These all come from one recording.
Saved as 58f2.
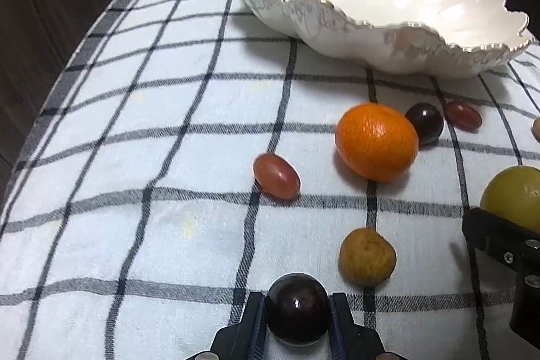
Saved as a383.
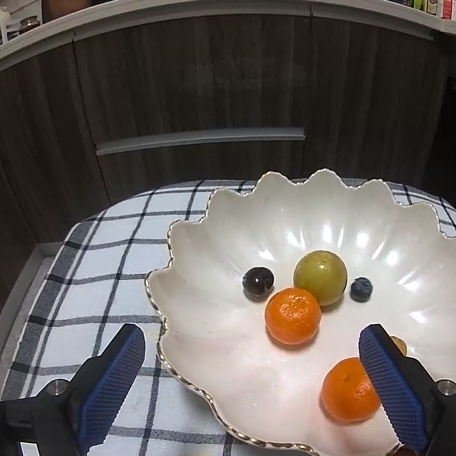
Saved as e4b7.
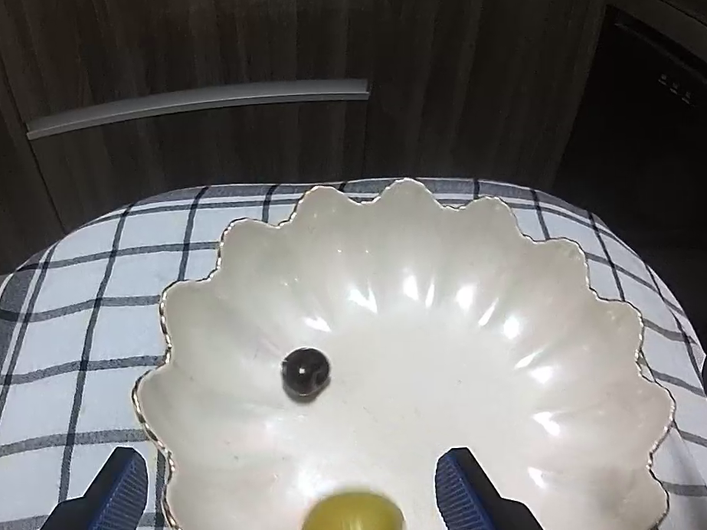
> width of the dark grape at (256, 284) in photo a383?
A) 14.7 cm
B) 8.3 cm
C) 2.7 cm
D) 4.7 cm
C)
